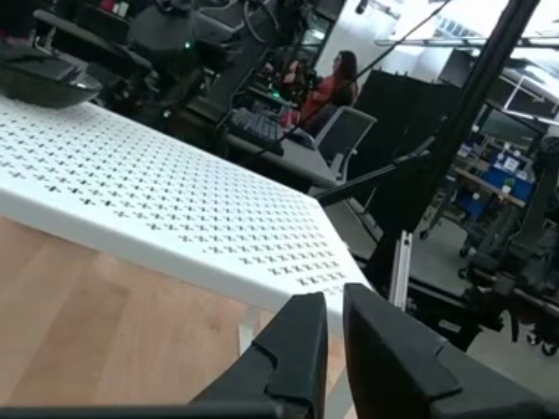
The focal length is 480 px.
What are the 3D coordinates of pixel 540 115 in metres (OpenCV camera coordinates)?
(2.404, -0.866, 4.347)

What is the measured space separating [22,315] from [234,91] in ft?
1.522

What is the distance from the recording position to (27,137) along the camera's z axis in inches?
10.39

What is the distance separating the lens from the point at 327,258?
30.9 centimetres

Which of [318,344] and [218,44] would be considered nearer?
[318,344]

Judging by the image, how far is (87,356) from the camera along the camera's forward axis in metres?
0.337

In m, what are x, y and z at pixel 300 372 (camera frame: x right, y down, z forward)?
(0.003, 0.023, 0.066)

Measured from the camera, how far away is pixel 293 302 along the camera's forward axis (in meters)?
0.095

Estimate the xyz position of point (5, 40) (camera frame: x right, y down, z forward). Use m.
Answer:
(-0.197, -0.121, 0.342)

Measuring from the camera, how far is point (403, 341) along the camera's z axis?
0.074m

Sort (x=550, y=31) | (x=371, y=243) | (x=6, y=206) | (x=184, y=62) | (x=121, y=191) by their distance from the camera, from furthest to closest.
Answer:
(x=550, y=31)
(x=371, y=243)
(x=184, y=62)
(x=121, y=191)
(x=6, y=206)

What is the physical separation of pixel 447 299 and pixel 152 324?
0.718m

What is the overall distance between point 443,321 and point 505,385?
3.129 feet

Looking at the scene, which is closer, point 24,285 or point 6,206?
point 6,206

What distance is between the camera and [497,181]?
380.3cm

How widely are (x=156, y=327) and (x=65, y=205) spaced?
8.66 inches

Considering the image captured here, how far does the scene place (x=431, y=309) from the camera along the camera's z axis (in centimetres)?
92.9

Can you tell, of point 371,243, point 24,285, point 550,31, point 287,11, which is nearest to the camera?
point 24,285

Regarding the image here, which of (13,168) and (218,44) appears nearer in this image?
(13,168)

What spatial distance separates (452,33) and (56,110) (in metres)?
4.409

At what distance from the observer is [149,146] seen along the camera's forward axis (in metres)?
0.362

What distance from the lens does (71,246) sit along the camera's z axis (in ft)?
1.503
